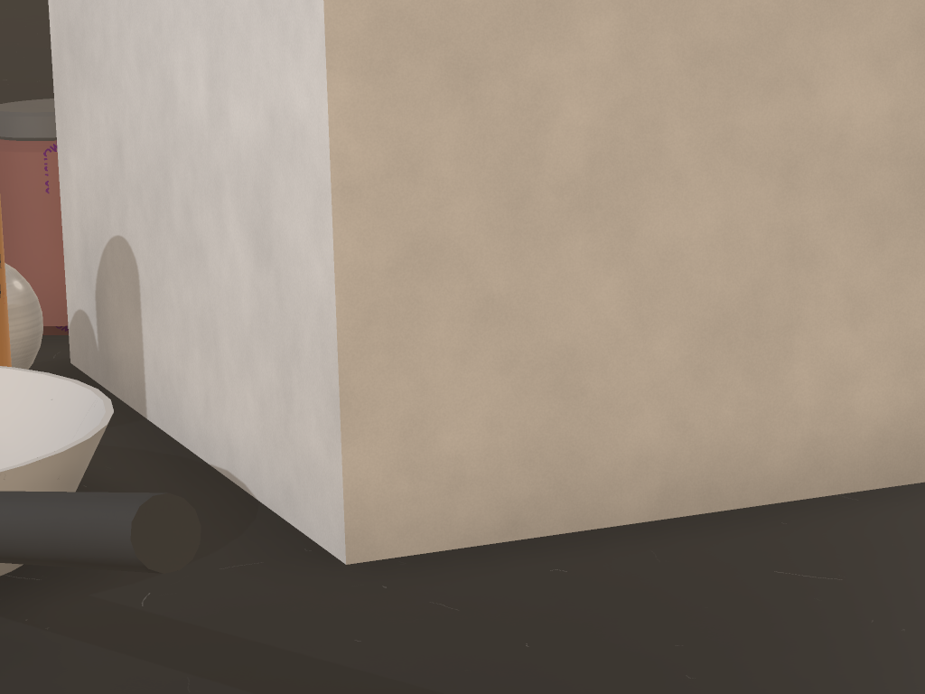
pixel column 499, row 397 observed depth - 90 cm.
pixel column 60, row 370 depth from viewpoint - 123 cm.
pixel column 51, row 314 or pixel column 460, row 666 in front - Pixel column 460, row 666.
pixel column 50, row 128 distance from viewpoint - 129 cm.
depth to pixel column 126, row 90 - 110 cm.
